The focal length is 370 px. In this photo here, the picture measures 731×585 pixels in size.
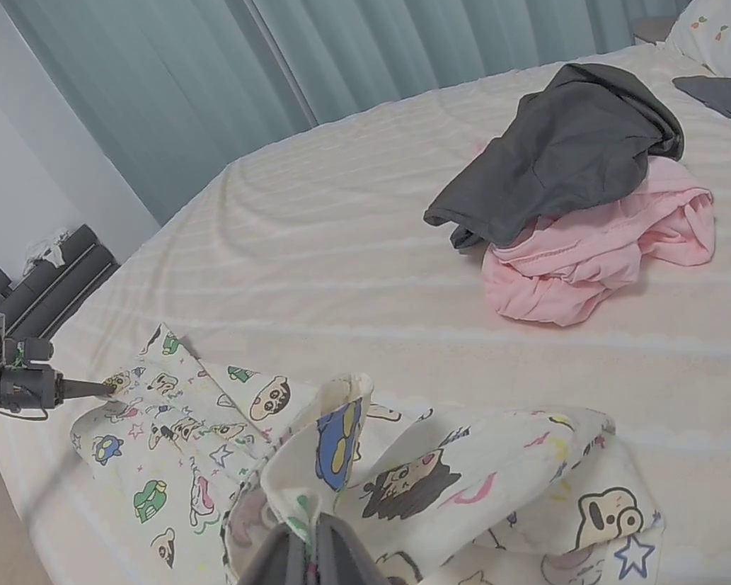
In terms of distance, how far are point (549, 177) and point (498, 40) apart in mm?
1218

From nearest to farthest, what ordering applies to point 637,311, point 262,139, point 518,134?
point 637,311 → point 518,134 → point 262,139

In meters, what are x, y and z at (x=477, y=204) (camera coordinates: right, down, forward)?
(0.102, -0.080, 0.330)

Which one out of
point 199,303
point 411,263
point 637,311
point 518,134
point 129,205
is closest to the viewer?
point 637,311

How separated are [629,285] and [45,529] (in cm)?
71.2

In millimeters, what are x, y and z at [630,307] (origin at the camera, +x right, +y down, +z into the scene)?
(224, 8, 281)

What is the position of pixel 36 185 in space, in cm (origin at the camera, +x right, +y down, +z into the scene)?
(-213.3, -78.4, 180.4)

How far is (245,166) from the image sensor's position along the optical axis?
1.36 m

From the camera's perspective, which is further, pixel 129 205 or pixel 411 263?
pixel 129 205

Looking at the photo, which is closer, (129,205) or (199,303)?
(199,303)

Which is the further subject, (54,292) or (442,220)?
(54,292)

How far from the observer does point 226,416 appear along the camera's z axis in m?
0.33

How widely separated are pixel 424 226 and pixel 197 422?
36.9 cm

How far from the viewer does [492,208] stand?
0.33 metres

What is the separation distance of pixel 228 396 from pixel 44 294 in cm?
240.8

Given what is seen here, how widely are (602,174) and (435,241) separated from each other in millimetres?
220

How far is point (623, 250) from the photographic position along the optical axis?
27.1cm

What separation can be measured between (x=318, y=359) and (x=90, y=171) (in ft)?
8.86

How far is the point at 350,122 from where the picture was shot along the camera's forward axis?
1.20 meters

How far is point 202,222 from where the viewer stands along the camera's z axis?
0.99 meters

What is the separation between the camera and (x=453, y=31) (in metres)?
1.21

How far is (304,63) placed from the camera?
1.44 meters

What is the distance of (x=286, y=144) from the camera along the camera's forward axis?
134.4 cm
